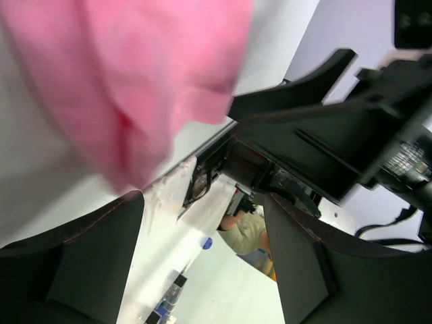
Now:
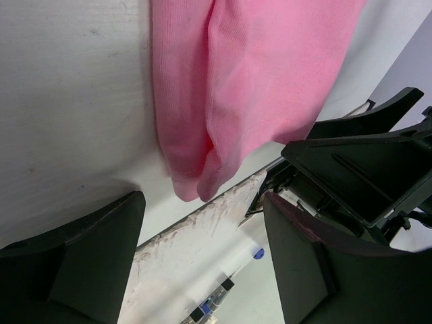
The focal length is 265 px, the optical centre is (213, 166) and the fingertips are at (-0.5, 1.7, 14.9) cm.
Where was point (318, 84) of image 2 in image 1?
[228, 53]
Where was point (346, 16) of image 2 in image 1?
out of view
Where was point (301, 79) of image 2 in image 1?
[207, 49]
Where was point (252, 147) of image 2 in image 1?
[175, 127]
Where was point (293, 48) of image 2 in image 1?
[191, 11]
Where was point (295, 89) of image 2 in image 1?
[204, 60]
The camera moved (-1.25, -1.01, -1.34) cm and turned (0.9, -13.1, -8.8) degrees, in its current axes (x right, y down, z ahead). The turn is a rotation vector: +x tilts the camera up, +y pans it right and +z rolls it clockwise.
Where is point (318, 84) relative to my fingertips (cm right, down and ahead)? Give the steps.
In image 1: (228, 53)
Lens distortion: small
Without the rotation = (228, 53) rotated by (-0.9, 13.1, 8.8) degrees = (308, 61)
Parallax in y = 61 − 84 = -23 px
Pixels from centre = 61 − 166 = -105 px
Depth = (focal length × move down − pixels from centre × move ahead) / parallax = (265 × (-1.01) − (-105) × (-1.34)) / (-23) = (-267.65 − 140.7) / (-23) = -408.35 / (-23) = 17.8 cm
Right of the camera ≈ 7.2 cm
Down from the camera ≈ -5.6 cm
Offset = (right, down, depth) − fingertips = (7.2, -5.6, 17.8) − (-0.5, 1.7, 14.9) = (7.7, -7.3, 2.9) cm
Would the fingertips close on that exact spot? no
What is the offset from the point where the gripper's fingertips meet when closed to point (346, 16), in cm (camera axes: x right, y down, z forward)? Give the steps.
In image 1: out of view, so can't triangulate
Depth by eye ≈ 14.7 cm
Right of the camera = (x − centre x) × depth / focal length = (346 − 213) × 14.7 / 265 = 7.4 cm
Down from the camera = (y − centre y) × depth / focal length = (16 − 166) × 14.7 / 265 = -8.3 cm
Offset = (right, down, depth) − fingertips = (7.4, -8.3, 14.7) − (-0.5, 1.7, 14.9) = (7.9, -10.0, -0.2) cm
Would the fingertips close on that exact spot? no
